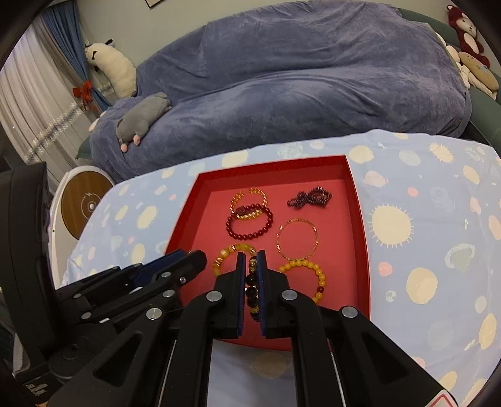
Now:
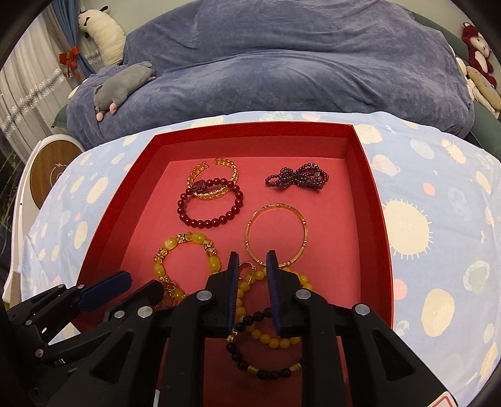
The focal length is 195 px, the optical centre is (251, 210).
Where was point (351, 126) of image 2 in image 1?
[344, 156]
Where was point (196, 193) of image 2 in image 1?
[238, 216]
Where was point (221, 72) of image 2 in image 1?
[235, 101]
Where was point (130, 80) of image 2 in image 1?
[149, 112]
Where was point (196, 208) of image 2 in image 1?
[240, 226]
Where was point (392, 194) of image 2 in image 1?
[379, 201]
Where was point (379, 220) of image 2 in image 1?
[360, 222]
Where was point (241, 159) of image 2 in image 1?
[268, 187]
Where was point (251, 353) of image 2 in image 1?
hidden
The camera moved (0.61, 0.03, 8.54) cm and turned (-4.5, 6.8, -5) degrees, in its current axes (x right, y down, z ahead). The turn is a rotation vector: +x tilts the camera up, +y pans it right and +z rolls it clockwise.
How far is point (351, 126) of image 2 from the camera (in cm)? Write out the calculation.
Match in image 1: (344, 156)
Lens distortion: too large to triangulate
Estimated depth ~ 16.6 cm
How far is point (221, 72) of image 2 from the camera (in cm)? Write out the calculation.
Match in image 1: (235, 101)
Lens distortion: too large to triangulate
Estimated depth ~ 63.9 cm
